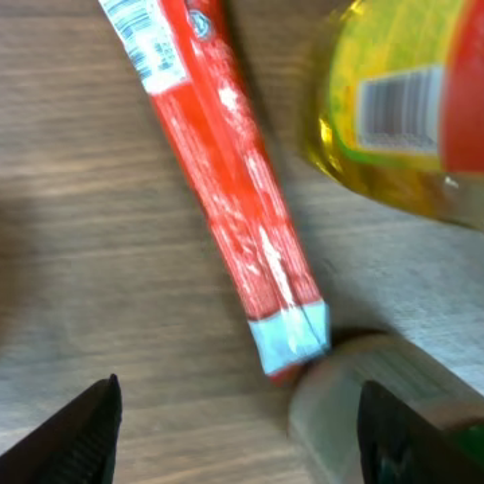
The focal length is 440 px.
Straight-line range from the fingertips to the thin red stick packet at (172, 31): 101 millimetres.
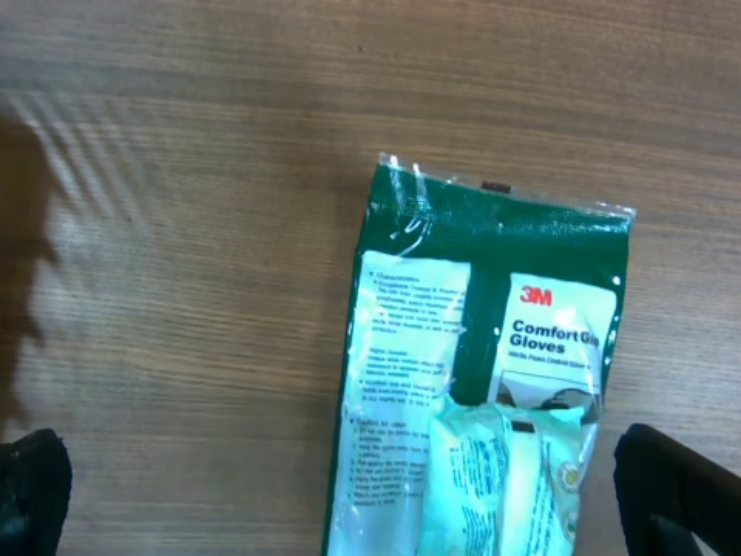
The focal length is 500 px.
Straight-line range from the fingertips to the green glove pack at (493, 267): 159 millimetres.
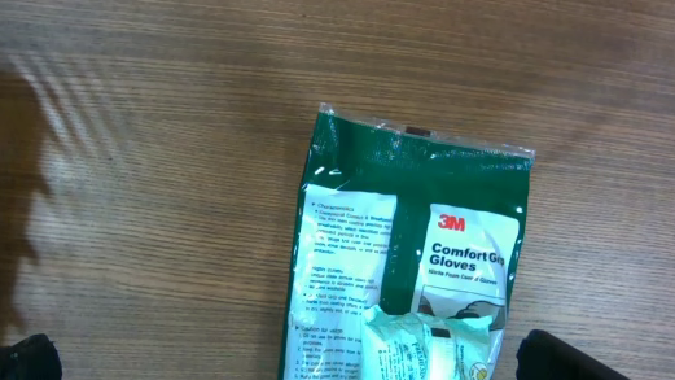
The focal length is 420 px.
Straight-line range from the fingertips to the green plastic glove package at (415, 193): 160 millimetres.
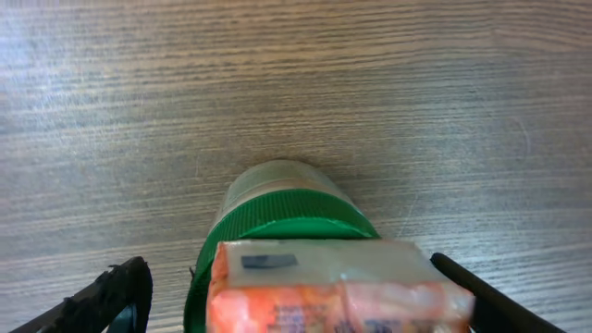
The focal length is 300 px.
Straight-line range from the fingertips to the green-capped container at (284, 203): 24 millimetres.
